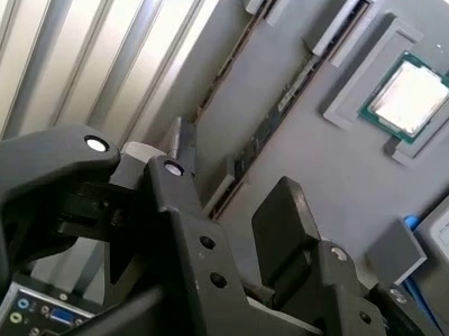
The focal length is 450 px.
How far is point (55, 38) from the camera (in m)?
0.226
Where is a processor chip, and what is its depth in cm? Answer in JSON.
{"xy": [411, 94], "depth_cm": 22.2}
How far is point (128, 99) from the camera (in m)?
0.242
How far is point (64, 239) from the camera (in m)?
0.099
